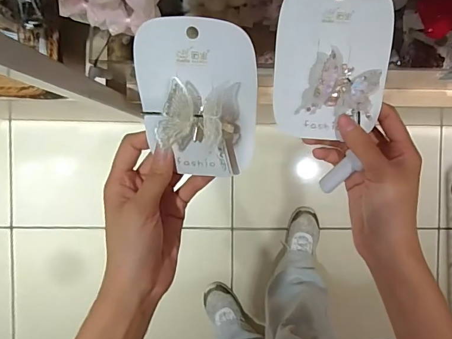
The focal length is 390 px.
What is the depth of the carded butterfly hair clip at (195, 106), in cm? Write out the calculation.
Endpoints: (192, 16), (192, 175)
Real size ≈ 11.1 cm
Apparent size = 175 - 16 = 159 px
Depth = focal length · real size / apparent size = 390 · 11.1 / 159 = 27.2 cm
